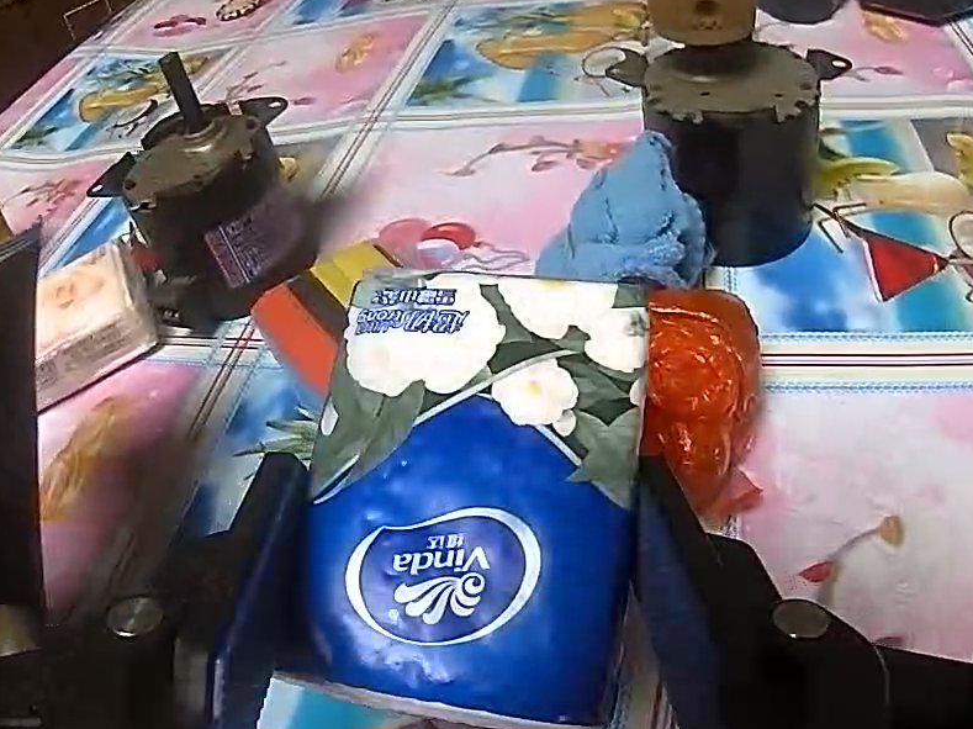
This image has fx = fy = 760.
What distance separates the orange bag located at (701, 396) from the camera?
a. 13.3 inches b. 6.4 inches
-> b
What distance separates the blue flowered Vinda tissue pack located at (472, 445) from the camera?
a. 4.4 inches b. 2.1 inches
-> a
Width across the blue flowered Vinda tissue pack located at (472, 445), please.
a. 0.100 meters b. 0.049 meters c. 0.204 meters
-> b
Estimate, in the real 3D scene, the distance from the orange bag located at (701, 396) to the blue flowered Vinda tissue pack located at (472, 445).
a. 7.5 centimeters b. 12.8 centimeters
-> a
